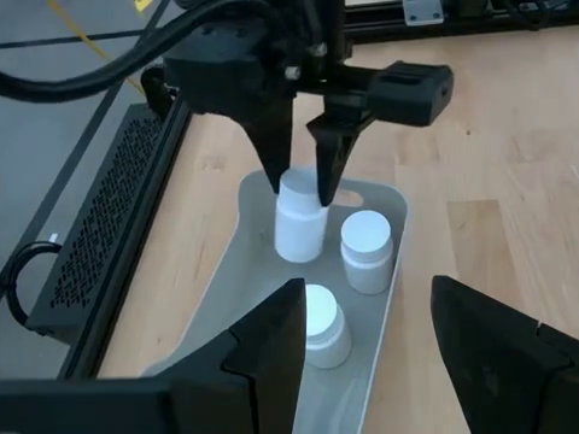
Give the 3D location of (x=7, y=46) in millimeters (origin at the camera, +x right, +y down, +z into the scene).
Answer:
(-1891, -1154, 2836)

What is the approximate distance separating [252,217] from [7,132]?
2.407 metres

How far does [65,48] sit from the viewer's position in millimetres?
2673

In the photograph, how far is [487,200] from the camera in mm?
354

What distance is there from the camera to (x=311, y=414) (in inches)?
11.07

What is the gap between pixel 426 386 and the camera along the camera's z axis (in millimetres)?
274

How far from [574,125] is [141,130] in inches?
35.00

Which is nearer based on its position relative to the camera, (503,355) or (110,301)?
(503,355)

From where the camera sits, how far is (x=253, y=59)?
0.532 ft

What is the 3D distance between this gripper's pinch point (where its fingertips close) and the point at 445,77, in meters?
0.140

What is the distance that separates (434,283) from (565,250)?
28.6 centimetres

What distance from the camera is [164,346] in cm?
33.8

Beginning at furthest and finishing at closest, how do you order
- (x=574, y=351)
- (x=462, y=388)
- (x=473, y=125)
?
(x=473, y=125), (x=462, y=388), (x=574, y=351)

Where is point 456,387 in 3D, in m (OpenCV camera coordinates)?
(0.039, 0.040, 0.086)

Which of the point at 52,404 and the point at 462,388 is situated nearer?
the point at 52,404

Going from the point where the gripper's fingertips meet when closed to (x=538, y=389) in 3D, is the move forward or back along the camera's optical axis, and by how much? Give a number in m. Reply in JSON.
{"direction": "back", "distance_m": 0.052}

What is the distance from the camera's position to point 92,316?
0.350 m

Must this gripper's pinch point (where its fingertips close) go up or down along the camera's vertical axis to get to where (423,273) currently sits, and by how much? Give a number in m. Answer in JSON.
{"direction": "down", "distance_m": 0.028}

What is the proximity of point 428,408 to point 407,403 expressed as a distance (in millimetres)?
15

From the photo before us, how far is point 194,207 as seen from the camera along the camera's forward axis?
424 mm

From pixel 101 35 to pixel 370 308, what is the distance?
3.008 m

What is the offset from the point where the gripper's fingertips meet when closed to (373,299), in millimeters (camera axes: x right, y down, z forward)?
(49, 49, 213)

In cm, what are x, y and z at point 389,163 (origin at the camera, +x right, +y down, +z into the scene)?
(10.6, -5.7, 40.7)

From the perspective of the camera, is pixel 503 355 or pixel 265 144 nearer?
pixel 503 355

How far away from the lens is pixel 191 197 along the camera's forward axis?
435 mm

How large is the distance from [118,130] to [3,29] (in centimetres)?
280.8

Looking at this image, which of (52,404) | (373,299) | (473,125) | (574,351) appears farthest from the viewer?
(473,125)
